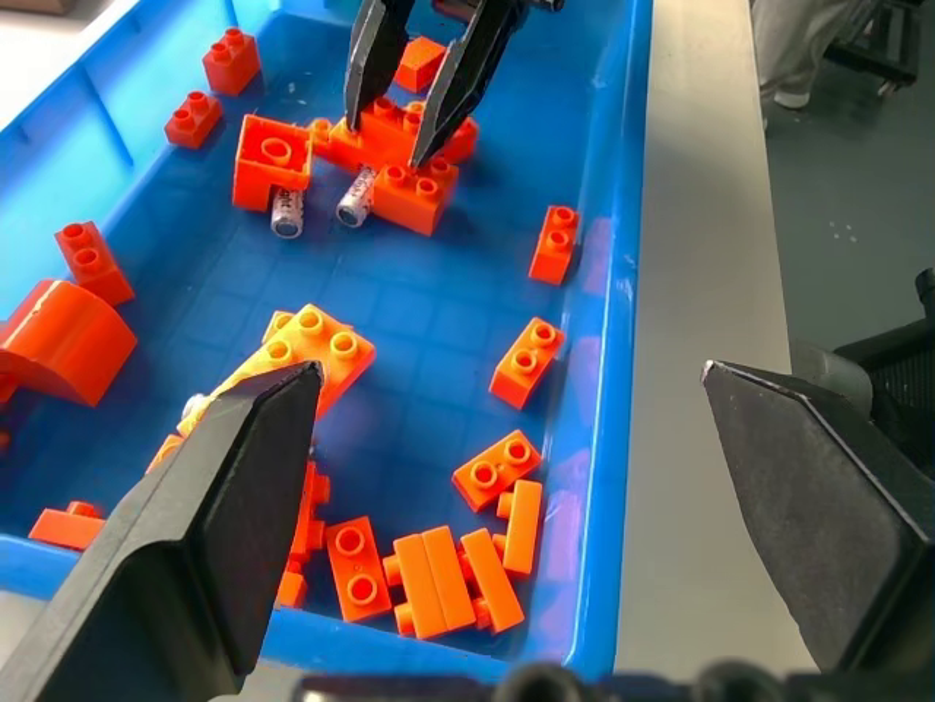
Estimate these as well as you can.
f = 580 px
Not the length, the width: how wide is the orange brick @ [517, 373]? about 1.5 cm
